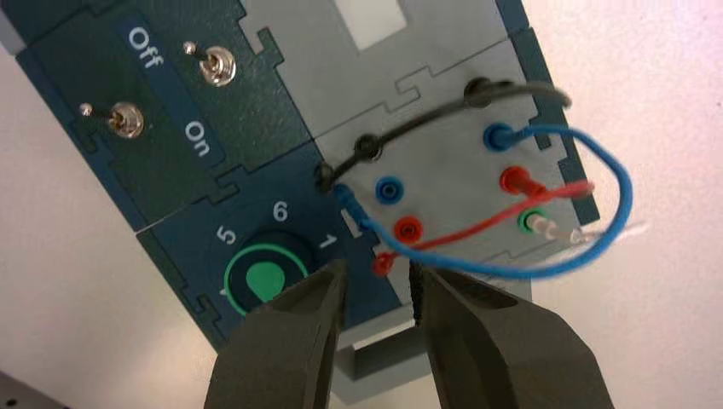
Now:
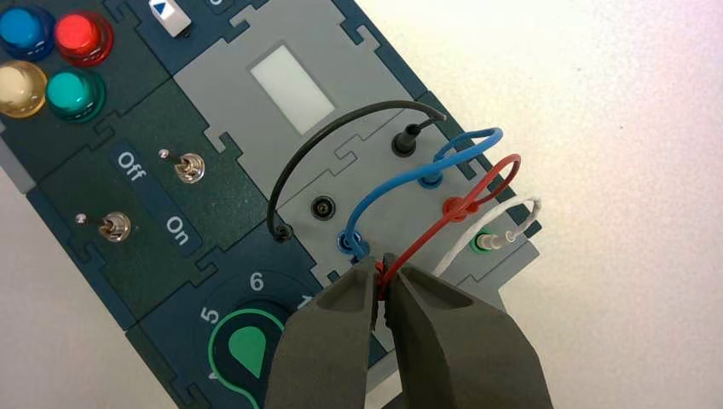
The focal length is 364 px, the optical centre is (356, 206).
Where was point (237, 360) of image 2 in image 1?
[252, 291]
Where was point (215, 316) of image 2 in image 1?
[231, 237]
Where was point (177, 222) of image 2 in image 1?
[198, 129]
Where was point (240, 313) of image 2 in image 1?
[259, 247]
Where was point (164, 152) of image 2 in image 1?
[189, 47]
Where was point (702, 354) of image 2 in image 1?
[680, 339]
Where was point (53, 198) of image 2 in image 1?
[49, 70]
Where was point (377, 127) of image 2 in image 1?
[454, 62]
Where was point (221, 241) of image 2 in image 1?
[246, 161]
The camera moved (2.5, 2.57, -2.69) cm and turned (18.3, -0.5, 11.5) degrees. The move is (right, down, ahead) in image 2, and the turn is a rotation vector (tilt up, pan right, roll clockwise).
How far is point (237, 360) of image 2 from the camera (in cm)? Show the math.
Same point in image 1: (252, 291)
Lens distortion: small
Without the rotation = (252, 291) rotated by (-18.3, 0.5, -11.5) degrees = (275, 451)
Parallax in y = 451 − 360 = 91 px
Pixels from centre = 451 − 206 = 245 px
Depth = (focal length × move down − pixels from centre × move ahead) ÷ parallax = (364 × 2.57 − 245 × (-2.69)) ÷ 91 = (935.48 − (-659.05)) ÷ 91 = 1594.53 ÷ 91 = 17.5 cm
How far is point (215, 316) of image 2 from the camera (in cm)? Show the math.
Same point in image 1: (231, 237)
Lens distortion: small
Without the rotation = (231, 237) rotated by (-18.3, 0.5, -11.5) degrees = (245, 388)
Parallax in y = 388 − 316 = 72 px
Pixels from centre = 388 − 206 = 182 px
Depth = (focal length × move down − pixels from centre × move ahead) ÷ parallax = (364 × 2.57 − 182 × (-2.69)) ÷ 72 = (935.48 − (-489.58)) ÷ 72 = 1425.06 ÷ 72 = 19.8 cm
